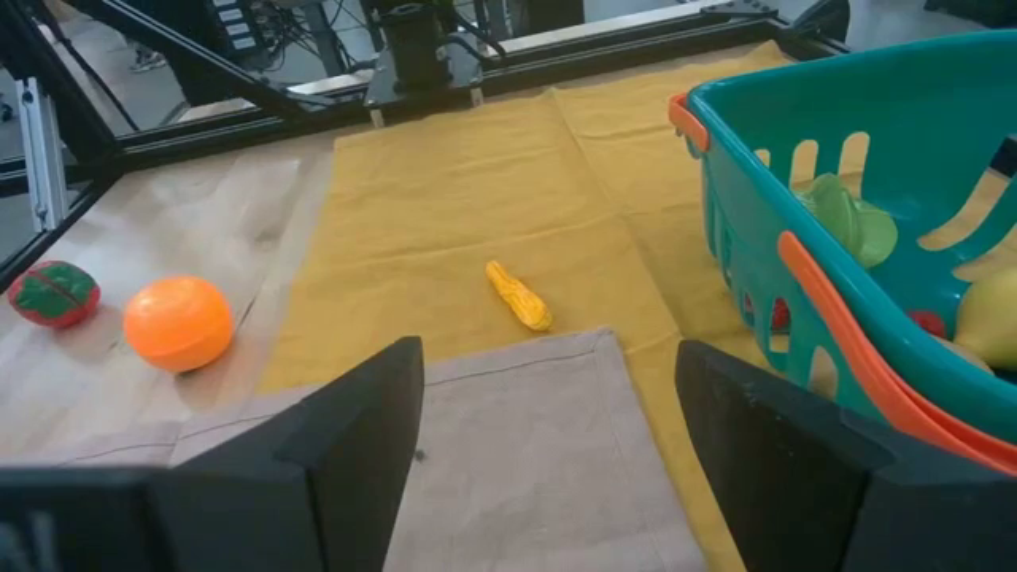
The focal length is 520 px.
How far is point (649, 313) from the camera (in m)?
0.270
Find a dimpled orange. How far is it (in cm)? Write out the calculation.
Position in the image: (178, 323)
Edge pixels: (168, 278), (186, 370)
Size in pixels = sqrt((186 - 168)^2 + (370 - 278)^2) = 94 px
True size: about 5.3 cm
Depth = focal length * true size / size in pixels = 520 * 5.3 / 94 = 29.3 cm
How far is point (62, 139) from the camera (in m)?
0.521
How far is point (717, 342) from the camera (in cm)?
24.8
